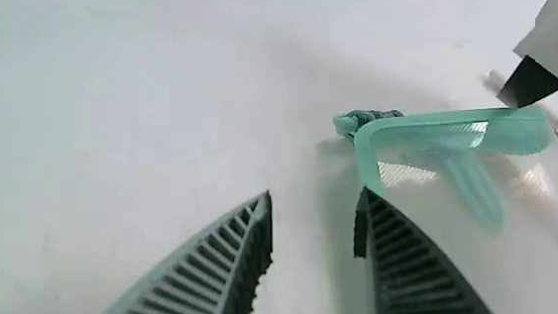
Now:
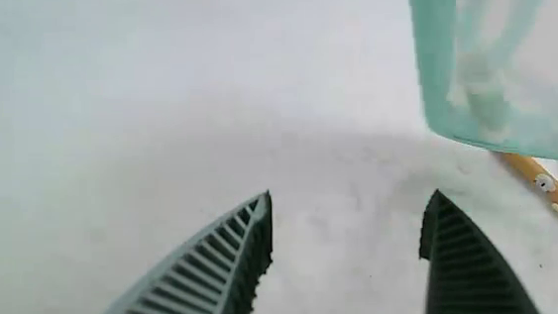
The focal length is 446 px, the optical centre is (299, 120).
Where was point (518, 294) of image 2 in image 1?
on the gripper
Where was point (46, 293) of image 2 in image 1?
out of view
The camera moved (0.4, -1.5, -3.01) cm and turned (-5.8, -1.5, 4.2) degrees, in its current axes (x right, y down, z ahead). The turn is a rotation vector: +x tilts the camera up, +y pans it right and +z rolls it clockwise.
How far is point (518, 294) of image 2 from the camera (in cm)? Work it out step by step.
Match in image 1: it moves with the camera, so can't triangulate
Estimated depth: about 8.6 cm
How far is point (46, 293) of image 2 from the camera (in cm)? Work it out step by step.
Match in image 1: out of view, so can't triangulate
Estimated depth: about 25.3 cm
